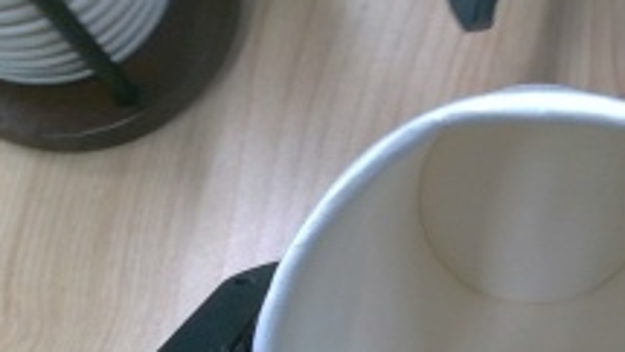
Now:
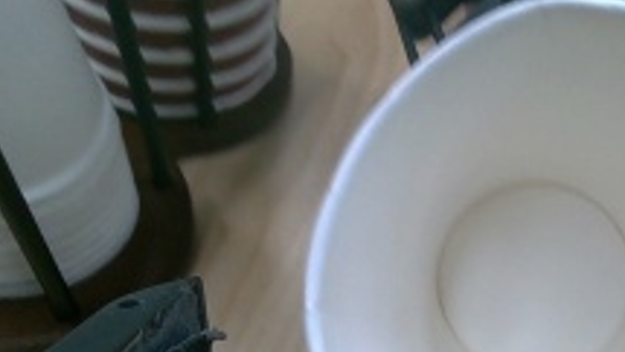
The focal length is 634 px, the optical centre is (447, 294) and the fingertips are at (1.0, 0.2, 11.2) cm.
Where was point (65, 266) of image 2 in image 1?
[105, 38]
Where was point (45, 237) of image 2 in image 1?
[71, 7]
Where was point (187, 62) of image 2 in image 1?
out of view
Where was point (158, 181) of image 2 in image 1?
out of view
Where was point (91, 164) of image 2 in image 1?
out of view
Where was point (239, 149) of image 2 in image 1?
out of view
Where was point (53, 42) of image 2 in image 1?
out of view
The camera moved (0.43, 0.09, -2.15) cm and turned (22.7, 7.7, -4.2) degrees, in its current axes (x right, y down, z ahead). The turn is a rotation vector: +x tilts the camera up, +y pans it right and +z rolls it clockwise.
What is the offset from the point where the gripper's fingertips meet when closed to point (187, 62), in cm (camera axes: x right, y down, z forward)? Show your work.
Match in image 1: out of view, so can't triangulate
Depth by eye: about 24.2 cm
Right of the camera = (x - centre x) * depth / focal length = (187 - 447) * 24.2 / 634 = -9.9 cm
Down from the camera = (y - centre y) * depth / focal length = (62 - 294) * 24.2 / 634 = -8.9 cm
From the fingertips = (right, down, depth) - fingertips = (-9.9, -8.9, 24.2) - (1.0, 0.2, 11.2) = (-10.9, -9.1, 13.0) cm
Between the fingers? no
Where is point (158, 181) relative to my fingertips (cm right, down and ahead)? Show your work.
Match in image 1: out of view, so can't triangulate
Depth by eye: about 24.3 cm
Right of the camera = (x - centre x) * depth / focal length = (158 - 447) * 24.3 / 634 = -11.1 cm
Down from the camera = (y - centre y) * depth / focal length = (181 - 294) * 24.3 / 634 = -4.3 cm
From the fingertips = (right, down, depth) - fingertips = (-11.1, -4.3, 24.3) - (1.0, 0.2, 11.2) = (-12.1, -4.5, 13.1) cm
Between the fingers? no
